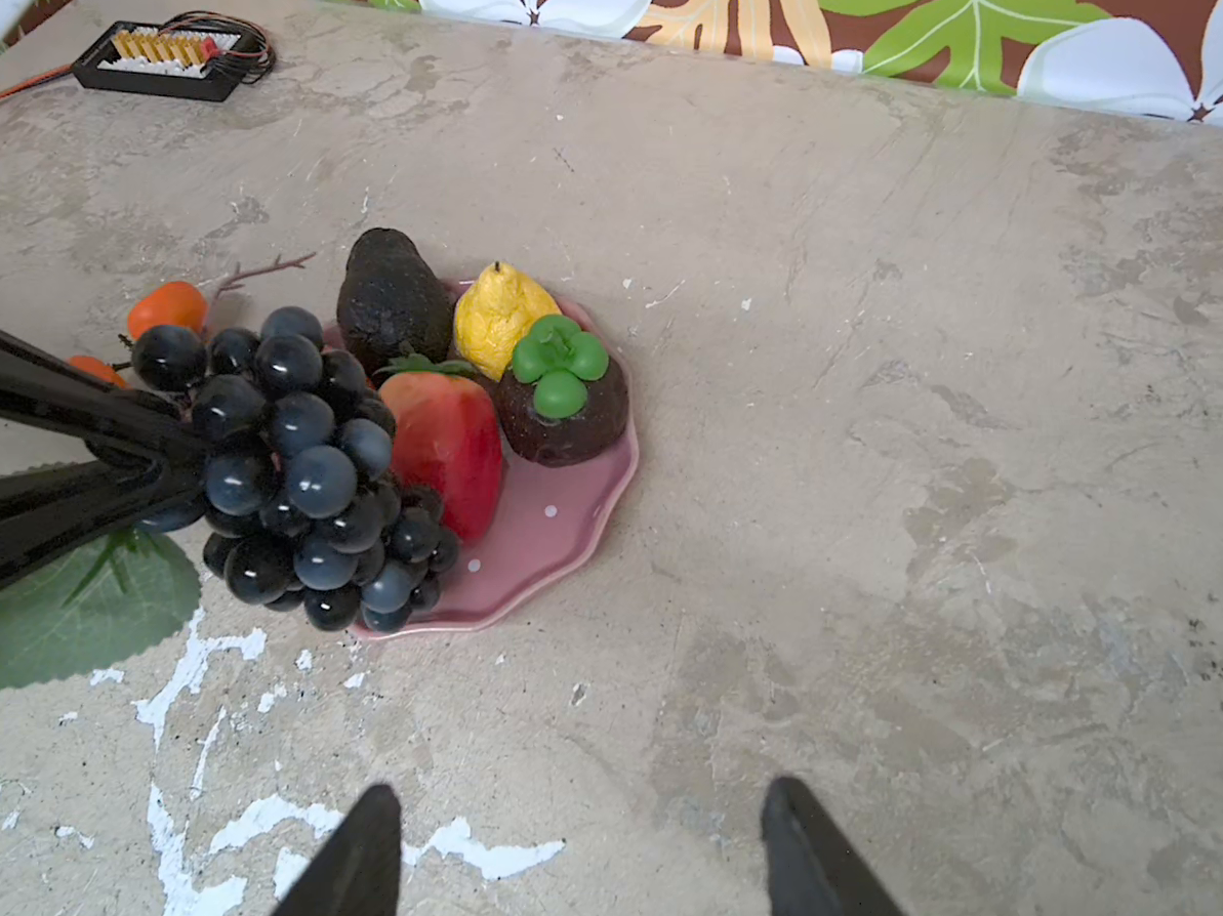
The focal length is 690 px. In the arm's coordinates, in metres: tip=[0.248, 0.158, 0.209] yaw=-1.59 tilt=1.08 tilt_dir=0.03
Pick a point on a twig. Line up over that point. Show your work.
Twig: at (276, 266)
Going straight down, the gripper lands at: (618, 900)
Error right in the image ≈ -0.208 m
Error up in the image ≈ 0.326 m
Image right, in the arm's axes = (cos(yaw), sin(yaw)) = (cos(-1.59), sin(-1.59)) = (-0.019, -1.000)
Image up, in the arm's axes = (-sin(yaw), cos(yaw)) = (1.000, -0.019)
Move = error right * image right + error up * image up = -0.208 * (-0.019, -1.000) + 0.326 * (1.000, -0.019) = (0.330, 0.202) m
New position = tip + move = (0.248, 0.158) + (0.330, 0.202) = (0.578, 0.360) m
Distance to move = sqrt(0.330^2 + 0.202^2) = 0.387 m
Lined up before moving (within 0.02 m)? 0.387 >= 0.02, so no
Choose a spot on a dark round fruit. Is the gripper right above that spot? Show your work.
Dark round fruit: at (564, 407)
Going straight down, the gripper lands at: (618, 900)
Error right in the image ≈ -0.014 m
Error up in the image ≈ 0.165 m
Image right, in the arm's axes = (cos(yaw), sin(yaw)) = (cos(-1.59), sin(-1.59)) = (-0.019, -1.000)
Image up, in the arm's axes = (-sin(yaw), cos(yaw)) = (1.000, -0.019)
Move = error right * image right + error up * image up = -0.014 * (-0.019, -1.000) + 0.165 * (1.000, -0.019) = (0.165, 0.011) m
New position = tip + move = (0.248, 0.158) + (0.165, 0.011) = (0.413, 0.169) m
Distance to move = sqrt(0.165^2 + 0.011^2) = 0.165 m
Lined up (within 0.02 m)? 0.165 >= 0.02, so no
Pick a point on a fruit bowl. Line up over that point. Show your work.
Fruit bowl: at (554, 540)
Going straight down, the gripper lands at: (618, 900)
Error right in the image ≈ -0.024 m
Error up in the image ≈ 0.133 m
Image right, in the arm's axes = (cos(yaw), sin(yaw)) = (cos(-1.59), sin(-1.59)) = (-0.019, -1.000)
Image up, in the arm's axes = (-sin(yaw), cos(yaw)) = (1.000, -0.019)
Move = error right * image right + error up * image up = -0.024 * (-0.019, -1.000) + 0.133 * (1.000, -0.019) = (0.133, 0.021) m
New position = tip + move = (0.248, 0.158) + (0.133, 0.021) = (0.381, 0.179) m
Distance to move = sqrt(0.133^2 + 0.021^2) = 0.135 m
Lined up before moving (within 0.02 m)? 0.135 >= 0.02, so no
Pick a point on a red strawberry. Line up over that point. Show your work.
Red strawberry: at (446, 445)
Going straight down, the gripper lands at: (618, 900)
Error right in the image ≈ -0.066 m
Error up in the image ≈ 0.154 m
Image right, in the arm's axes = (cos(yaw), sin(yaw)) = (cos(-1.59), sin(-1.59)) = (-0.019, -1.000)
Image up, in the arm's axes = (-sin(yaw), cos(yaw)) = (1.000, -0.019)
Move = error right * image right + error up * image up = -0.066 * (-0.019, -1.000) + 0.154 * (1.000, -0.019) = (0.155, 0.063) m
New position = tip + move = (0.248, 0.158) + (0.155, 0.063) = (0.403, 0.221) m
Distance to move = sqrt(0.155^2 + 0.063^2) = 0.167 m
Lined up before moving (within 0.02 m)? 0.167 >= 0.02, so no
